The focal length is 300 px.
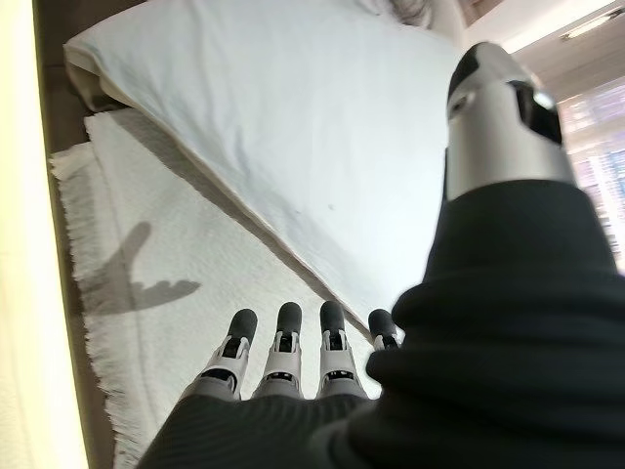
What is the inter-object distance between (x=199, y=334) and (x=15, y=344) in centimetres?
31.9

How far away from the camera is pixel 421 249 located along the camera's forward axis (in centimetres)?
42.2

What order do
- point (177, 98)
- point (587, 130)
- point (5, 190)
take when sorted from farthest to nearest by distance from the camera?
point (587, 130) → point (5, 190) → point (177, 98)

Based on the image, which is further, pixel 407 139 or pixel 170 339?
pixel 407 139

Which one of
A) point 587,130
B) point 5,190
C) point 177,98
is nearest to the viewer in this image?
point 177,98

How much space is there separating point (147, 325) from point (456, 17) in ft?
5.653

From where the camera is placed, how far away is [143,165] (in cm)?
35.2

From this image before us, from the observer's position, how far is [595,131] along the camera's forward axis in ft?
8.108

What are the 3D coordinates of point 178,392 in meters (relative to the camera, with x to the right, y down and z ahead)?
(-0.138, 0.155, 0.310)

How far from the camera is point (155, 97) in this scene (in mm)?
316

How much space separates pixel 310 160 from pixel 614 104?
3.295m

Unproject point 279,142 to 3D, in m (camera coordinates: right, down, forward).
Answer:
(-0.035, -0.109, 0.327)

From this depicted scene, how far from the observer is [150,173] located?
1.155 ft

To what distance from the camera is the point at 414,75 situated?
0.555 m

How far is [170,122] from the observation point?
12.59 inches

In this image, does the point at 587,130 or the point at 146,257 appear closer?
the point at 146,257

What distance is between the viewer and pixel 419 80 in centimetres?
56.0

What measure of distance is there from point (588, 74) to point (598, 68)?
6.7cm

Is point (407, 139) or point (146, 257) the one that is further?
point (407, 139)

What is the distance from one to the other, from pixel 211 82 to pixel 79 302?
294 millimetres

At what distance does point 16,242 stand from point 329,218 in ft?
1.525

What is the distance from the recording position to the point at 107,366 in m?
0.323

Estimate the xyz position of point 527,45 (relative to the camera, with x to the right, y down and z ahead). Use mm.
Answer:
(1483, -1357, 2061)
